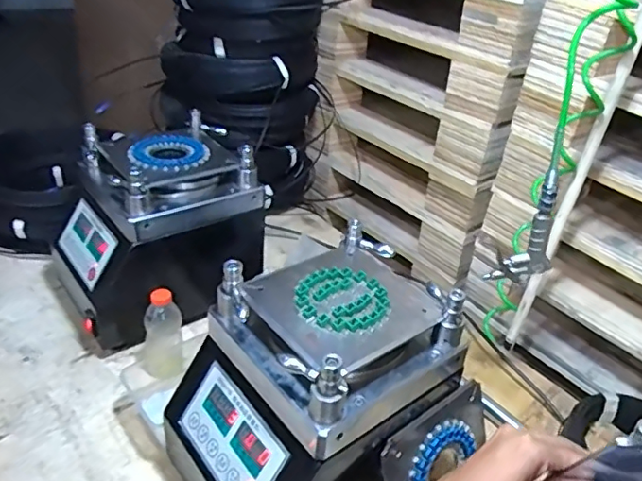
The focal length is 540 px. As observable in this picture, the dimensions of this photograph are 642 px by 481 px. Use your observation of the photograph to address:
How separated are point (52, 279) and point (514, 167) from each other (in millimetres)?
859

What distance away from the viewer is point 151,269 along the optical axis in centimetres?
95.5

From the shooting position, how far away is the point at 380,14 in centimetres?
117.4

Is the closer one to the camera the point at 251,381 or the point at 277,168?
the point at 251,381

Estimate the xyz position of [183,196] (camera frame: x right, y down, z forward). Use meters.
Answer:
(-0.208, -0.070, 0.860)

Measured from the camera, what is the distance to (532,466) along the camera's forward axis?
0.40 meters

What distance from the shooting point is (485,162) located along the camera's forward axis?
3.320ft

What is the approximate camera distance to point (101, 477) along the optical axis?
714 millimetres

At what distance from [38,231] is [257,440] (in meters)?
0.70

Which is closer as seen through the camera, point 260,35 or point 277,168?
point 260,35

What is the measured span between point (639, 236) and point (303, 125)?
2.543ft

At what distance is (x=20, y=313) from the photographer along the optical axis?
960 mm

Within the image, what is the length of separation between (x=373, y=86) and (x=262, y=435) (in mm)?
853

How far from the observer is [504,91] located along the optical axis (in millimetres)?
938

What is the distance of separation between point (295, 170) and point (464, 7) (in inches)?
20.82

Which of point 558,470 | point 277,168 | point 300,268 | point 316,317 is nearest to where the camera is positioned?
point 558,470

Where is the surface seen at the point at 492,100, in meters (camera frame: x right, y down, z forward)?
(0.317, -0.259, 0.960)

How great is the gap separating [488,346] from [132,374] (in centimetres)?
58.8

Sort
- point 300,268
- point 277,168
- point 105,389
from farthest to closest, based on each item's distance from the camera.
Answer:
1. point 277,168
2. point 105,389
3. point 300,268

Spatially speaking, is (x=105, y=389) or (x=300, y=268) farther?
(x=105, y=389)

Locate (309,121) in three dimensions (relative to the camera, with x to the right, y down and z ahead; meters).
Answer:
(-0.024, -0.295, 1.333)

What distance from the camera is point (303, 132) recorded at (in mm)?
1335

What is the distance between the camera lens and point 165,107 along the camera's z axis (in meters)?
1.23
